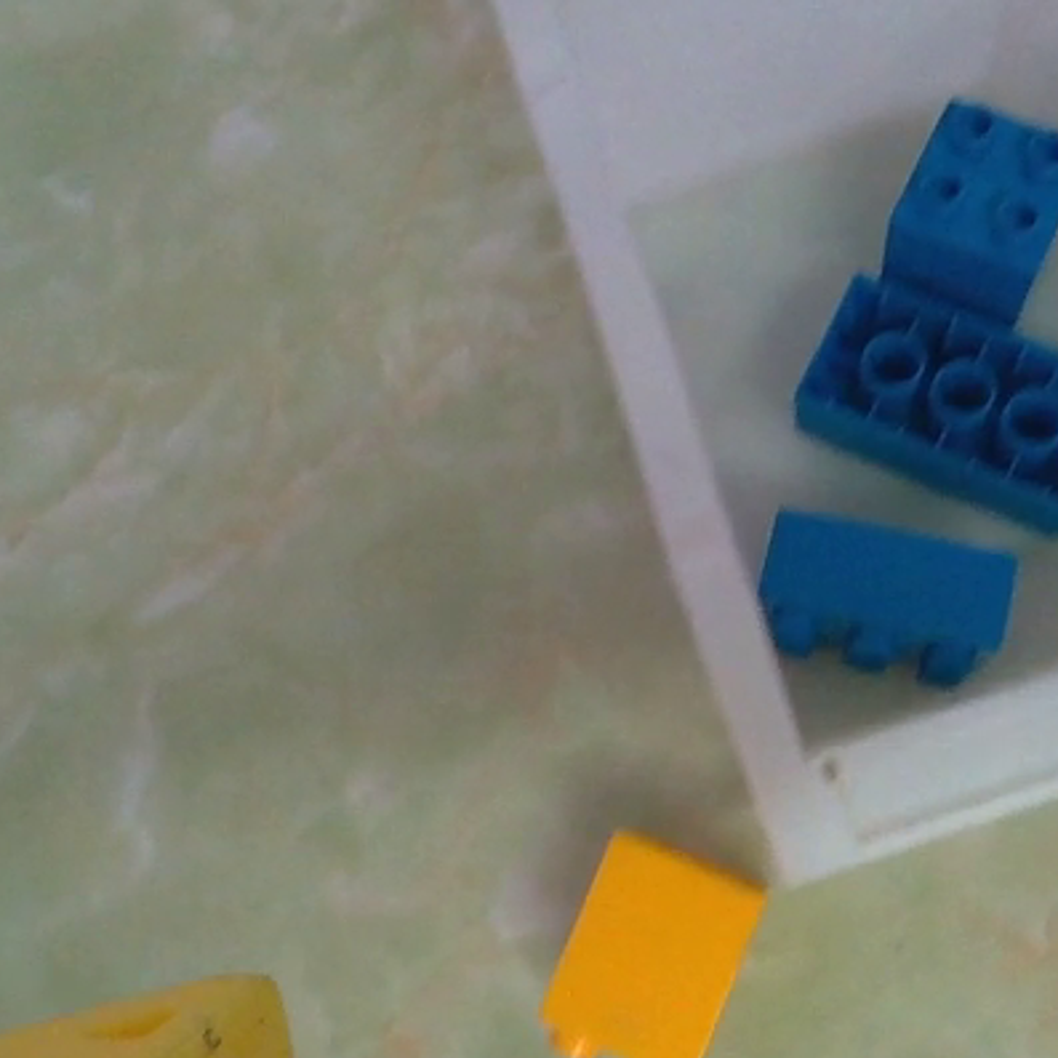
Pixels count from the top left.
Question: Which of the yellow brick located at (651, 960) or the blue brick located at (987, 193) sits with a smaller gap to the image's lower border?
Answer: the yellow brick

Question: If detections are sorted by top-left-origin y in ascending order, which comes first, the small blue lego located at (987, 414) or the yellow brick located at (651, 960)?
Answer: the small blue lego

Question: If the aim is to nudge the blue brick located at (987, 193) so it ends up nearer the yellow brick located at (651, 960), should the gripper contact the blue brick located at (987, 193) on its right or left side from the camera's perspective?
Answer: right

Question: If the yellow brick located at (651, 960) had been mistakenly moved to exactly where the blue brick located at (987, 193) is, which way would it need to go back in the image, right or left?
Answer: left

